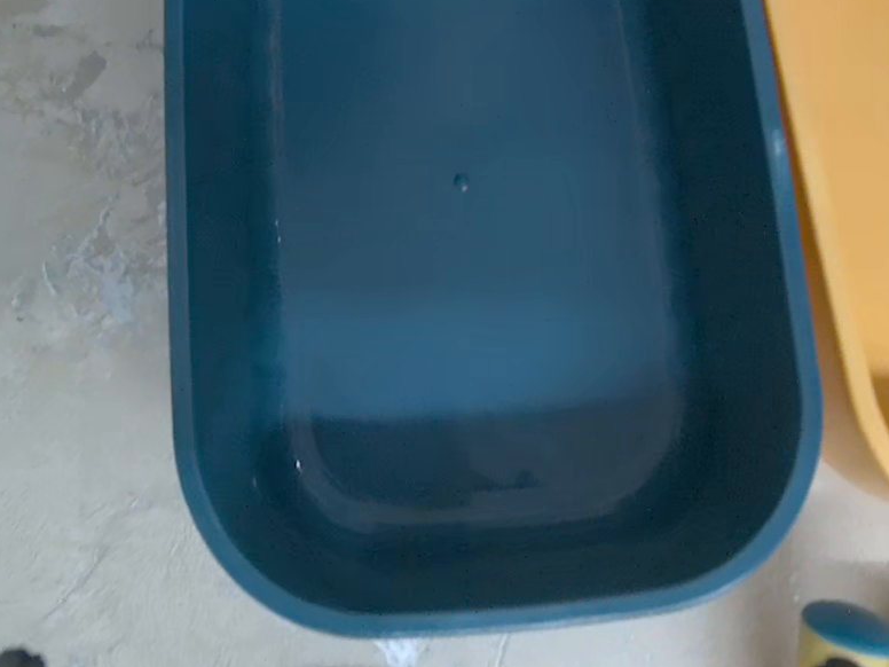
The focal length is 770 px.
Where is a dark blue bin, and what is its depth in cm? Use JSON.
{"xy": [496, 383], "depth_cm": 25.3}
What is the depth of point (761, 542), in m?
0.185
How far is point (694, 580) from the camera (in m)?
0.184
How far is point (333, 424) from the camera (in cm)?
25.1
